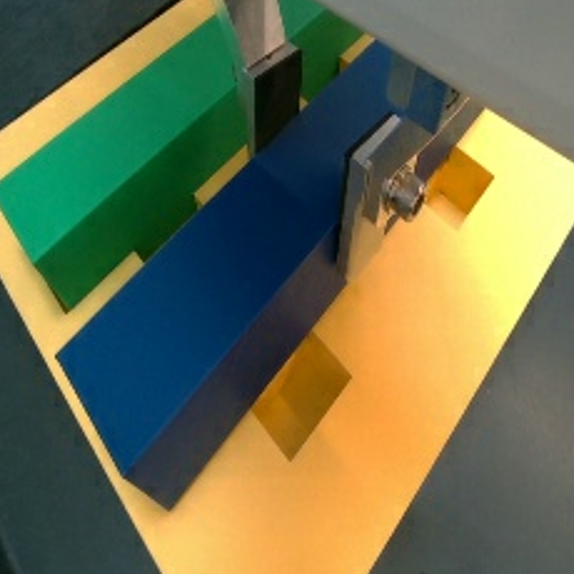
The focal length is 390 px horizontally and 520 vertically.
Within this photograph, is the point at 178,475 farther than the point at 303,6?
No

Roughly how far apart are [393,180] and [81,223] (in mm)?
111

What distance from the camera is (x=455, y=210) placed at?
20.4 cm

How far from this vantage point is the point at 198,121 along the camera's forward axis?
0.162 metres

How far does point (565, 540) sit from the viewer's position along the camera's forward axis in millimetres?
169

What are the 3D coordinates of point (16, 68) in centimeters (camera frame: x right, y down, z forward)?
(-18.8, -11.4, 26.9)

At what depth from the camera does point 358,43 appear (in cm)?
22.0

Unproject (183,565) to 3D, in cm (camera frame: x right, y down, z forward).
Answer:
(-3.3, 6.6, 12.2)

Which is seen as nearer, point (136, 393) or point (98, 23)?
point (136, 393)

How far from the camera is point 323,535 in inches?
4.87

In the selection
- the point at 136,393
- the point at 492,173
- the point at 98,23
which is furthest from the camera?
the point at 98,23

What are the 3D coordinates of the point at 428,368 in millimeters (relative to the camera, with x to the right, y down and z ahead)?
(52, 23, 145)

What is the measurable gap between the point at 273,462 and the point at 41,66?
0.905ft

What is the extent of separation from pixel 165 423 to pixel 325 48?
0.167 metres

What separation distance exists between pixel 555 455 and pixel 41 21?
1.222 ft

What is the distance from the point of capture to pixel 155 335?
0.351ft

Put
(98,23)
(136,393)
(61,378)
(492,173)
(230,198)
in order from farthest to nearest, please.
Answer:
(98,23) → (492,173) → (61,378) → (230,198) → (136,393)

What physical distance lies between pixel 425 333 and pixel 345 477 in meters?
0.052

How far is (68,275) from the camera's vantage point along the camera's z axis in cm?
15.0

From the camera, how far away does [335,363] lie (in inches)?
5.95

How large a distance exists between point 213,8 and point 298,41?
0.083 metres

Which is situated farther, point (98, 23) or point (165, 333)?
point (98, 23)

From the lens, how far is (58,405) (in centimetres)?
19.8
